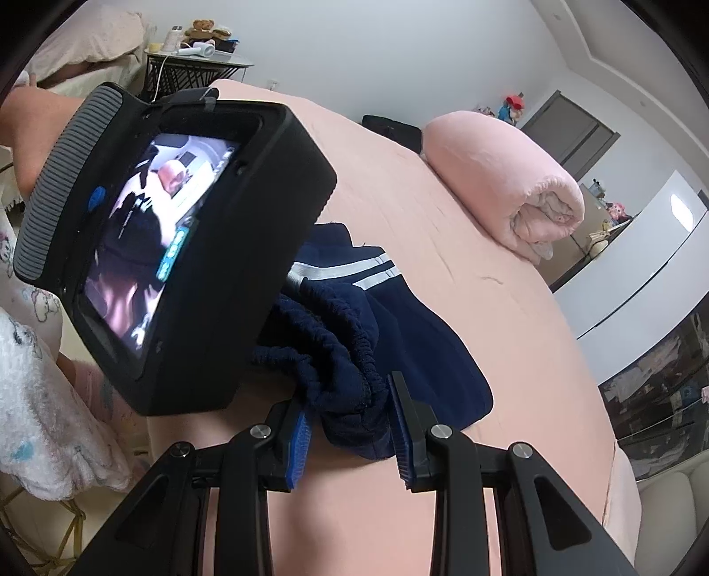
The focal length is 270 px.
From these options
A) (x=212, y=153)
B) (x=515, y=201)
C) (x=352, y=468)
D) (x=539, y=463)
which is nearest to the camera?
(x=539, y=463)

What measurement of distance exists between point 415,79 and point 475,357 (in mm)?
1939

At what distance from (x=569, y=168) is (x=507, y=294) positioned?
2.31 meters

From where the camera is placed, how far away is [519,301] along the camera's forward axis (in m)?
0.62

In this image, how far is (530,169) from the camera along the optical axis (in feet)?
2.20

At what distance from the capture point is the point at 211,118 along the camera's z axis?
0.09 meters

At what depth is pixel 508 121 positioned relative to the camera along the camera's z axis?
5.968ft

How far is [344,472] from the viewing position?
0.17 meters

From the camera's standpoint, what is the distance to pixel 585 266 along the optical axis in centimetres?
139.1

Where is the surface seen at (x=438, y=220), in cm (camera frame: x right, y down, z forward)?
(19.7, -20.8, 59.6)

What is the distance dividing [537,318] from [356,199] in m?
0.59

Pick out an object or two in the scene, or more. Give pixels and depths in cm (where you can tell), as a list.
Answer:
- navy shorts [399,319]
- bed [488,248]: 72.1 cm

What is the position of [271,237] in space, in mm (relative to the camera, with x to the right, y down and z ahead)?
(-29, -26, 93)

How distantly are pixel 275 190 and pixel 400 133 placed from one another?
184.6cm

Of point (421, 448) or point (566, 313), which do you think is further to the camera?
point (566, 313)

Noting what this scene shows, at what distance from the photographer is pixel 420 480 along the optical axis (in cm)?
6.5

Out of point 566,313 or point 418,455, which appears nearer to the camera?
point 418,455

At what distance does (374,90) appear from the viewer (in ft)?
4.47
